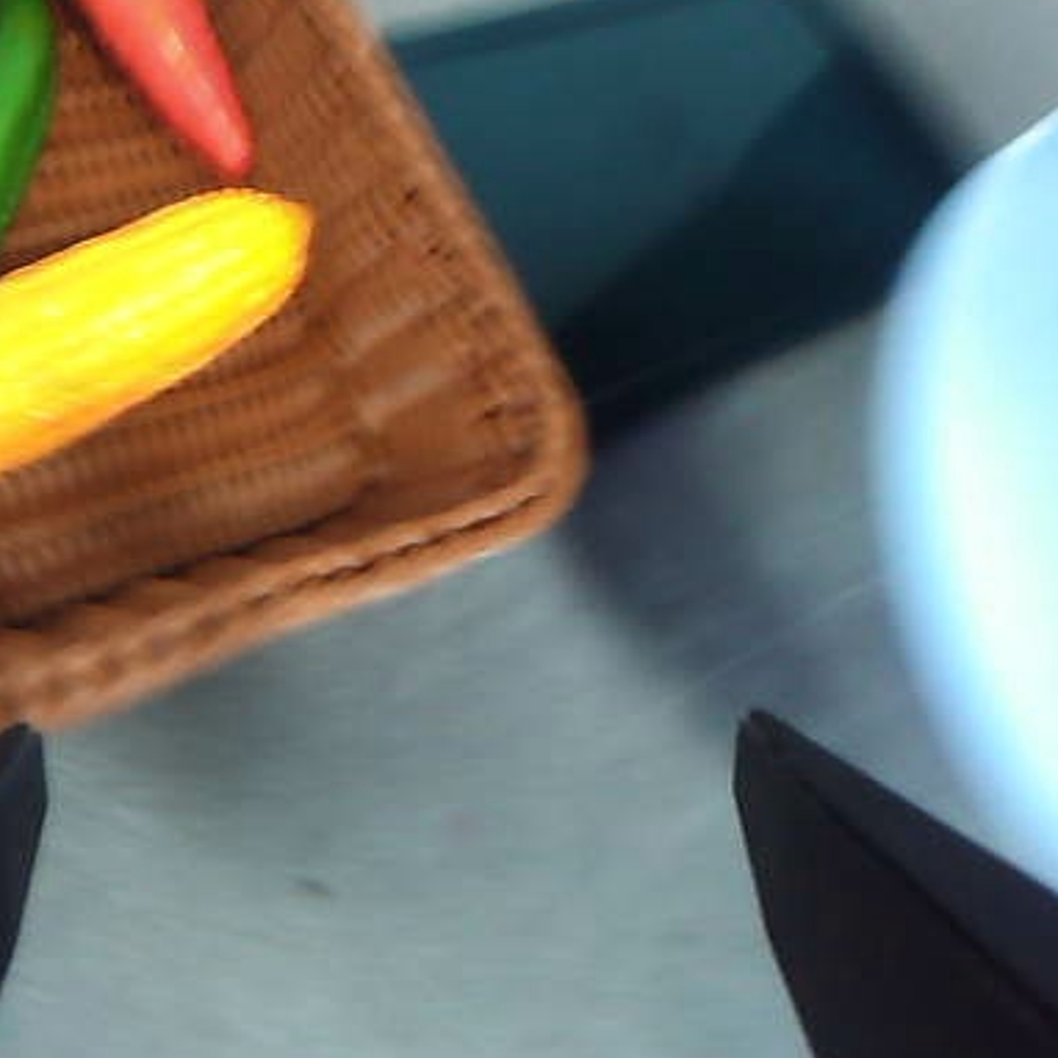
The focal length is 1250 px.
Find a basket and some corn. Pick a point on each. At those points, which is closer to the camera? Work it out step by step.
Basket: pixel (430, 311), depth ≈ 35.5 cm
Corn: pixel (70, 339), depth ≈ 30.9 cm
Compare the depths: 30.9 < 35.5
Answer: corn
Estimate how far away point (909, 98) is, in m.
0.526
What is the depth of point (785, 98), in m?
0.508
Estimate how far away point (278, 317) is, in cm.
38.7
